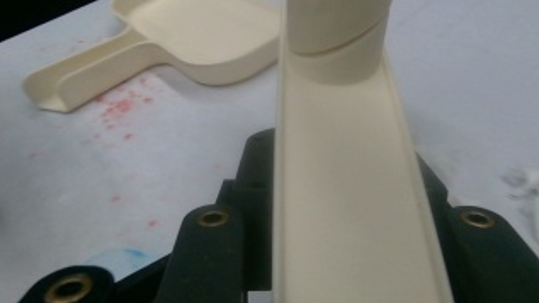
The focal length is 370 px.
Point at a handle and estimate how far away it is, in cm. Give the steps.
Location: (70, 82)
Opposite edges: (33, 100), (153, 44)
Apparent size = √((153 − 33)² + (100 − 44)²) = 132 px
True size ≈ 8.5 cm
Distance from the camera = focal length × true size / apparent size = 370 × 8.5 / 132 = 23.8 cm
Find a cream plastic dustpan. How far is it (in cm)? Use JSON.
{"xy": [203, 28], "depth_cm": 29.1}
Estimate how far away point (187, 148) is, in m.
0.202
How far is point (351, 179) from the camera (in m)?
0.081
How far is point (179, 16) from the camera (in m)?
0.311
